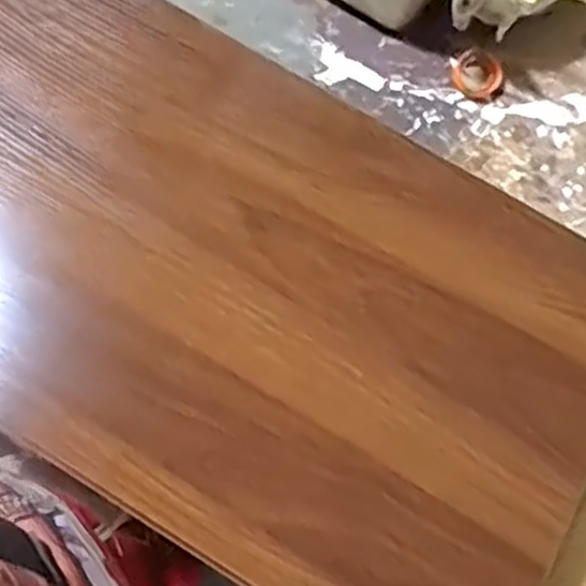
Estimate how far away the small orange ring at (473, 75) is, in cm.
64.1
